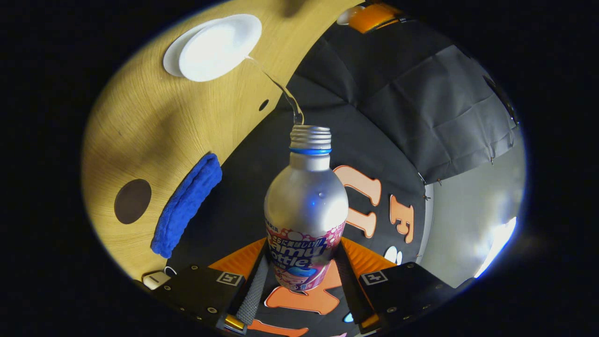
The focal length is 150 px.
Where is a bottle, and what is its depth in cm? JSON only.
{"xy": [306, 207], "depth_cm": 8.6}
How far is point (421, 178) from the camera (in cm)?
98.5
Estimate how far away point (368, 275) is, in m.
0.064
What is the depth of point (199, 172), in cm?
30.1
